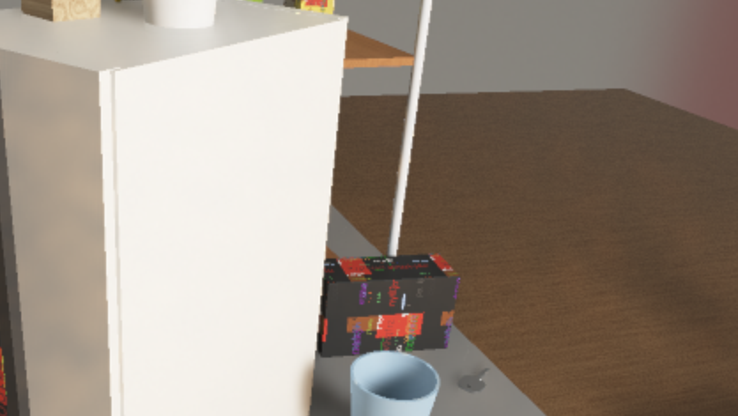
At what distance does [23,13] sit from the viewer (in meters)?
0.572

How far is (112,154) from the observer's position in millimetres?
456

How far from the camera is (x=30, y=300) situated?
52.0cm

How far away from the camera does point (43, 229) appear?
19.38 inches

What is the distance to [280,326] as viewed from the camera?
707 millimetres

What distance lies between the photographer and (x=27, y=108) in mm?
466
